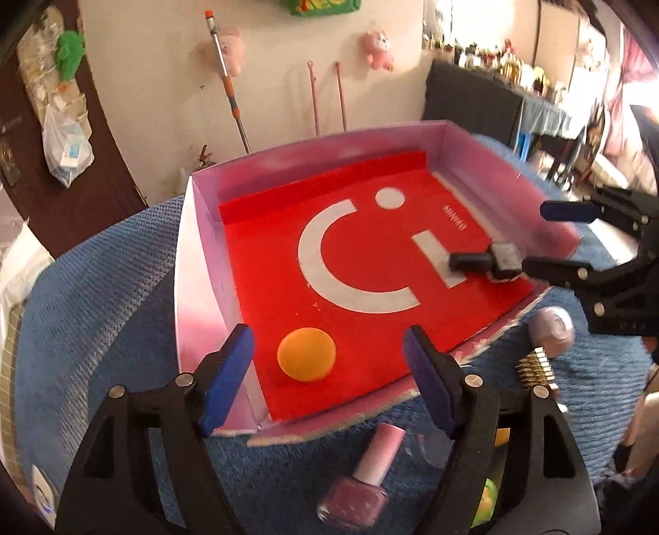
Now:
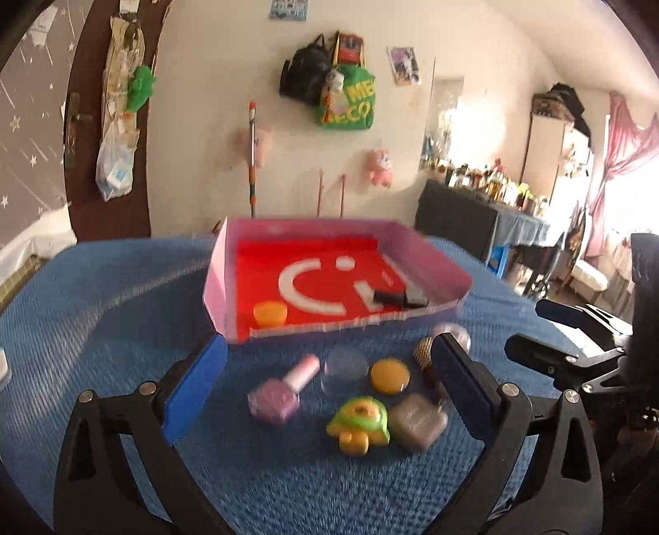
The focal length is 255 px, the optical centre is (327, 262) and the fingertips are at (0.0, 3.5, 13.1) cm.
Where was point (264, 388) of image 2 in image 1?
[336, 495]
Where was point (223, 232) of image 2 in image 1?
[189, 204]
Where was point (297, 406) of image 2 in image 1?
[383, 500]
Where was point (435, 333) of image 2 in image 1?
[541, 328]
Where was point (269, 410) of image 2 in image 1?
[351, 526]
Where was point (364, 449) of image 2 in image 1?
out of view
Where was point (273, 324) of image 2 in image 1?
[318, 379]
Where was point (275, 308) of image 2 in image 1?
[313, 343]
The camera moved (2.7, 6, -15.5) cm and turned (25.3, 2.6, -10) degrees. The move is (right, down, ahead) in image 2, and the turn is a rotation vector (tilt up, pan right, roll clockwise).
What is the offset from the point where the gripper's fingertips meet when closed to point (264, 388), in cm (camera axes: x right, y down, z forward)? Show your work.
In image 1: (336, 495)
Lens distortion: too large to triangulate
Depth ≈ 18.6 cm
Right of the camera ≈ -5.1 cm
Down from the camera ≈ 10.4 cm
From the fingertips = (right, down, depth) - fingertips = (-5.1, 10.4, 18.6) - (0.0, 3.5, 13.1) = (-5.1, 6.9, 5.5) cm
Would closing now pinch that exact spot? no
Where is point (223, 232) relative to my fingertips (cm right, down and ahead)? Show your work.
In image 1: (189, 204)
Lens distortion: noticeable, but triangulation still works here
Corrected for the turn = (189, 204) rotated by (-25.3, -2.6, 10) degrees = (179, 293)
Shift in y = 293 - 232 = 61 px
Pixels from centre = 293 - 262 = 31 px
Depth = (focal length · move down - pixels from centre · move ahead) / shift = (255 · 6 - 31 · (-15.5)) / 61 = (1530 - (-480.5)) / 61 = 2010.5 / 61 = 33.0 cm
Right of the camera ≈ -14.4 cm
Down from the camera ≈ -4.2 cm
From the fingertips = (right, down, depth) - fingertips = (-14.4, -4.2, 33.0) - (0.0, 3.5, 13.1) = (-14.4, -7.7, 19.9) cm
Would closing now pinch that exact spot? no
